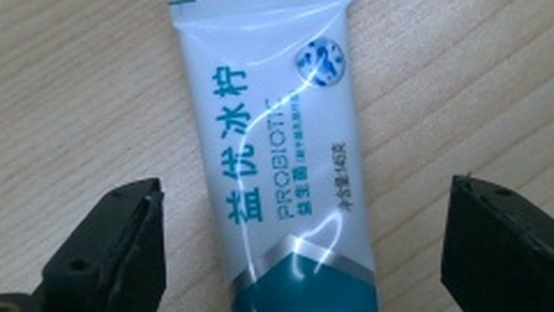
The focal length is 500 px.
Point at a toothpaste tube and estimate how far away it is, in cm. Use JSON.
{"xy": [261, 38], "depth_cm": 12.3}
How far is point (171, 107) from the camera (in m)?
0.138
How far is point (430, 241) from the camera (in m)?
0.131
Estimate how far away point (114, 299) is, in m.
0.071
